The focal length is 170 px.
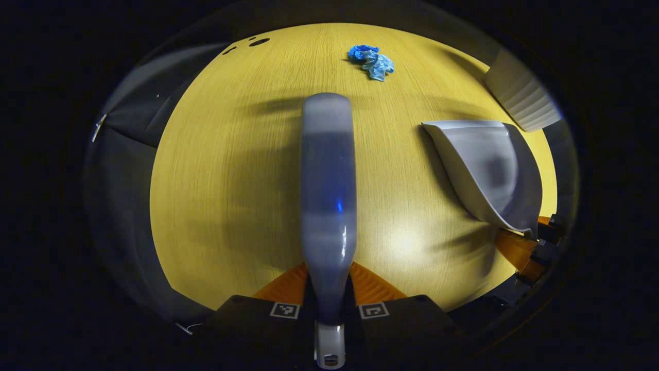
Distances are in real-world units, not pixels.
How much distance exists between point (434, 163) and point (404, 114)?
68 mm

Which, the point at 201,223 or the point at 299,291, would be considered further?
the point at 201,223

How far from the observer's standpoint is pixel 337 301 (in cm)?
8.4

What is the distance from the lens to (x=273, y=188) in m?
0.146

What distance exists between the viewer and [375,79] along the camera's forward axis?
15.2 centimetres

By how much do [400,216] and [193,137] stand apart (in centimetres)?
27.0

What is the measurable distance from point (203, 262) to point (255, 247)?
0.094 m

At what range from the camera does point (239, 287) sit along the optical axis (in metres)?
0.139

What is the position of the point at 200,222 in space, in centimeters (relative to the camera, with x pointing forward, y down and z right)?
(14.6, 4.5, -14.9)

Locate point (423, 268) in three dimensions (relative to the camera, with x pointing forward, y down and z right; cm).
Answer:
(13.6, 9.9, 10.3)

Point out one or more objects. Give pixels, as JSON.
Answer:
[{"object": "grey broom", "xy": [328, 170]}, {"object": "yellow desktop", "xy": [231, 170]}, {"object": "dustpan", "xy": [489, 170]}]

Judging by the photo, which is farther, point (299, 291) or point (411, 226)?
point (411, 226)

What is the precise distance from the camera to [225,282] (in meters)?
0.140

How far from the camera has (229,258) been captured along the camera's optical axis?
0.142 meters

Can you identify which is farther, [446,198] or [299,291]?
[446,198]

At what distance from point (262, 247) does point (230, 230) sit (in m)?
0.041

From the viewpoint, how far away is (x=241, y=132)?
0.152 meters

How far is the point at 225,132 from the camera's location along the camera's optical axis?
0.153 meters
